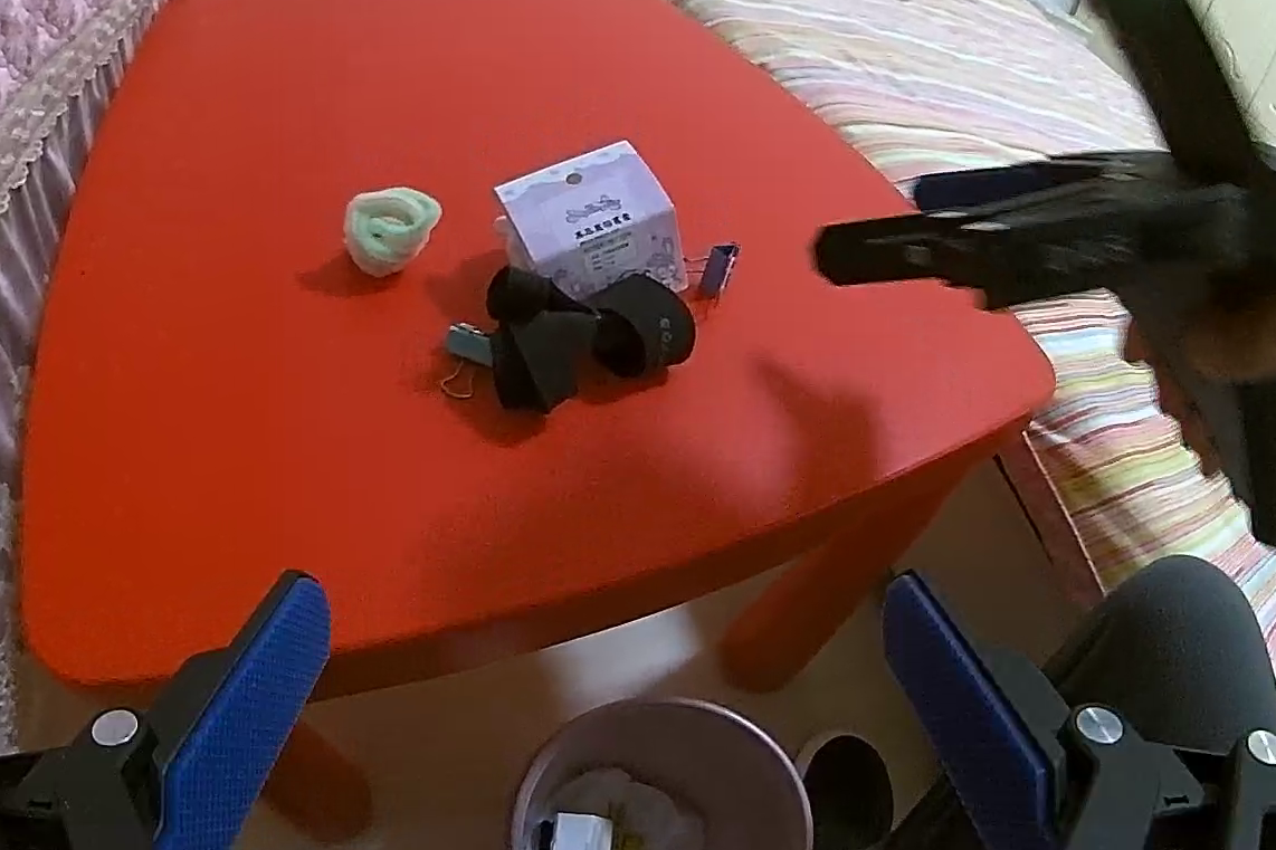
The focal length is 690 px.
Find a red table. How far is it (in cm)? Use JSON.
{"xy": [374, 107], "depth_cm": 40.2}
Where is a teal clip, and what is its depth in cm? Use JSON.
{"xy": [468, 343], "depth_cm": 27.0}
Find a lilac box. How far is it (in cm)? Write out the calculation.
Location: (587, 228)
Opposite edges: (508, 246), (675, 211)
Span in the image = sqrt((675 - 508)**2 + (246 - 211)**2) = 171 px
Physical span ~ 7.1 cm
Depth = focal length * physical span / span in the image = 690 * 7.1 / 171 = 28.6 cm
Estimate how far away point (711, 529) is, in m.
0.244
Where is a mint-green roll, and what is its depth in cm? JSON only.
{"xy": [390, 225], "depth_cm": 28.2}
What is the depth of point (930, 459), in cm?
28.7
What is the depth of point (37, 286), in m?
0.308
